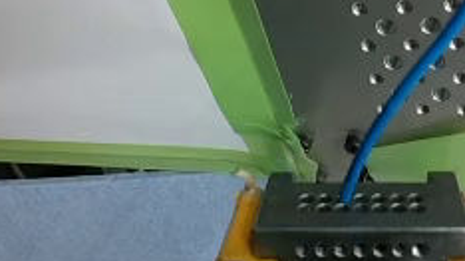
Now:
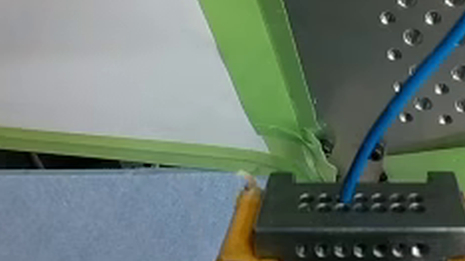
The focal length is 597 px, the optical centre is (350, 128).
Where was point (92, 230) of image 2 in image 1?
[74, 238]
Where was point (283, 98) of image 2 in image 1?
[259, 95]
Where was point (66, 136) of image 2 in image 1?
[42, 144]
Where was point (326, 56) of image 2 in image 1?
[300, 51]
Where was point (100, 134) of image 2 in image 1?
[76, 141]
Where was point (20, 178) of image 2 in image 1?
out of view
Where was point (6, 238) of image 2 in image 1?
out of view
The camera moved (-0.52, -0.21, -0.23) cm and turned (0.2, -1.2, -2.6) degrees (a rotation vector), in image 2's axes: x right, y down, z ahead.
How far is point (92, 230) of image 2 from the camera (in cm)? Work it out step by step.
Same point in image 1: (74, 238)
Lens distortion: small
Without the rotation = (74, 238) rotated by (-0.2, 1.2, 2.6) degrees = (84, 227)
Shift in x = 84 − 92 = -8 px, too small to triangulate
Depth ≈ 45.5 cm
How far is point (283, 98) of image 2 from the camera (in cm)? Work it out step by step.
Same point in image 1: (259, 95)
Lens distortion: small
Without the rotation = (259, 95) rotated by (-0.2, 1.2, 2.6) degrees = (273, 93)
Shift in x = 273 − 283 = -10 px
Pixels from centre = 273 − 350 = -77 px
Depth = (focal length × move right − pixels from centre × move ahead) ÷ shift = (597 × (-0.52) − (-77) × (-0.23)) ÷ (-10) = (-310.44 − 17.71) ÷ (-10) = -328.15 ÷ (-10) = 32.8 cm
